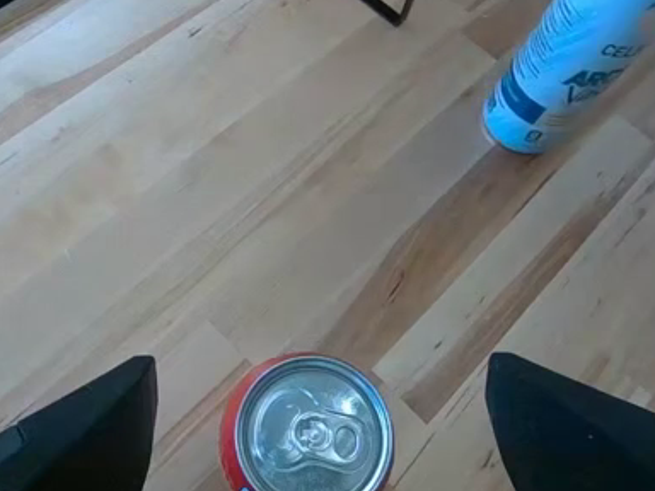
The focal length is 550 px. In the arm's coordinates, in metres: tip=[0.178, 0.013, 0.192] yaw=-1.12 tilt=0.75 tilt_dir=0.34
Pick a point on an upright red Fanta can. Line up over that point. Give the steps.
Upright red Fanta can: pixel (306, 440)
Going straight down, the gripper lands at: (278, 439)
Gap right in the image: about 0.010 m
Gap up in the image: about 0.000 m
Image right, in the arm's axes = (cos(yaw), sin(yaw)) = (cos(-1.12), sin(-1.12)) = (0.436, -0.900)
Image up, in the arm's axes = (-sin(yaw), cos(yaw)) = (0.900, 0.436)
Move = gap right * image right + gap up * image up = 0.010 * (0.436, -0.900) + 0.000 * (0.900, 0.436) = (0.004, -0.009) m
Target = tip + move = (0.178, 0.013) + (0.004, -0.009) = (0.182, 0.004) m
Distance to move = sqrt(0.004^2 + (-0.009)^2) = 0.010 m
Lined up before moving (within 0.02 m)? 0.010 < 0.02, so yes
